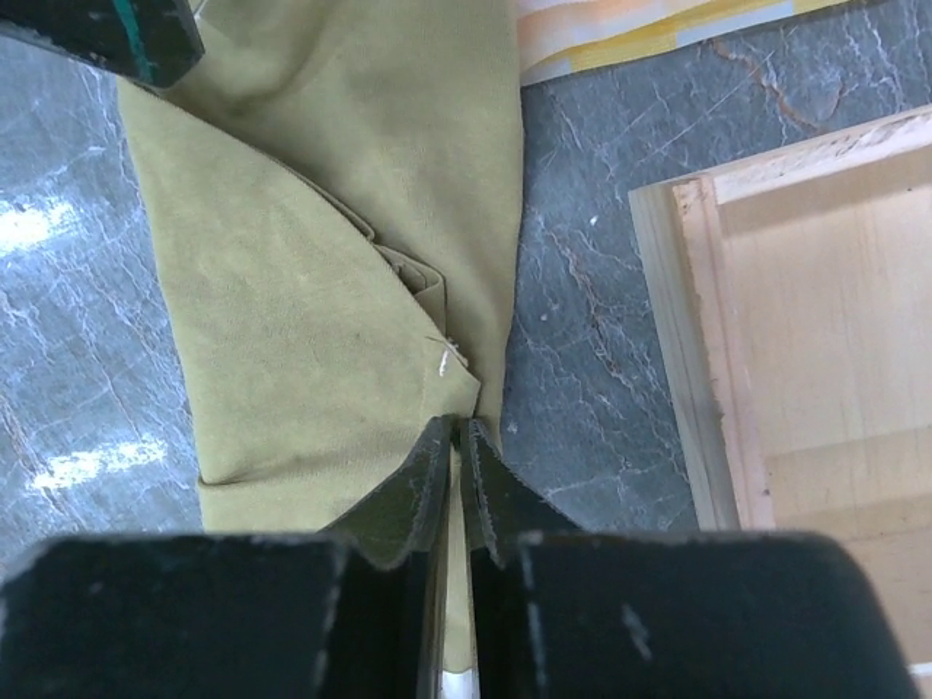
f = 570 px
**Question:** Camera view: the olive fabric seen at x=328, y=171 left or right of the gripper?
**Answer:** left

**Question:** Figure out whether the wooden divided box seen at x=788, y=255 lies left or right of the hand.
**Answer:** right

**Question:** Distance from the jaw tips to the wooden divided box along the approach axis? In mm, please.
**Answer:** 32mm

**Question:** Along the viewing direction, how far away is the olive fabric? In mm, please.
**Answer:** 145mm

